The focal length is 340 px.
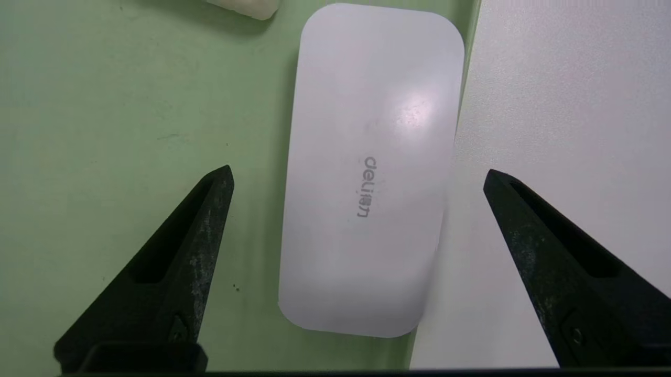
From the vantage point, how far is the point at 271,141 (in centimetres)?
15.3

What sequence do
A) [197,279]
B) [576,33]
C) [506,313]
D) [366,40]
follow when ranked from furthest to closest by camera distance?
[506,313] → [576,33] → [366,40] → [197,279]

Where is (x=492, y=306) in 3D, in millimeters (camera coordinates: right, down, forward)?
(78, 57, 166)

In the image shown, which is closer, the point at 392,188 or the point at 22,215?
the point at 392,188

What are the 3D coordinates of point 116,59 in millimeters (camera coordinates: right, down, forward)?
(-98, -58, 149)

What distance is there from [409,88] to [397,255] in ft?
0.203

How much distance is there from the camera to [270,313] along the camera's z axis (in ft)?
0.545

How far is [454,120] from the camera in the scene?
12.2cm

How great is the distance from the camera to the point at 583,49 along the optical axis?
0.147m

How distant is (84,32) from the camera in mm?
148

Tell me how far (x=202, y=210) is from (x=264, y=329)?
0.317 feet

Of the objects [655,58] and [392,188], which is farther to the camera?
[655,58]

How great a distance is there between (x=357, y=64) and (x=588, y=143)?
11.6 cm

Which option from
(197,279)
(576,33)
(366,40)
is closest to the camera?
(197,279)

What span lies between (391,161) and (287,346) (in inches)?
4.30

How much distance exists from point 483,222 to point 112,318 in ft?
0.486

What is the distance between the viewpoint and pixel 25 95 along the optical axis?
152 mm

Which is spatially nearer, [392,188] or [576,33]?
[392,188]

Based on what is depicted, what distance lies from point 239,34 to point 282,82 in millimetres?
27

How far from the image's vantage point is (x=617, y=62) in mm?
148

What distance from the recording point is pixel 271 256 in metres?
0.162

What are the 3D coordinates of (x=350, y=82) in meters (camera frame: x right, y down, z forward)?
(0.006, -0.039, 0.121)

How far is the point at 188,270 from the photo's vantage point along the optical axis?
8.2 centimetres
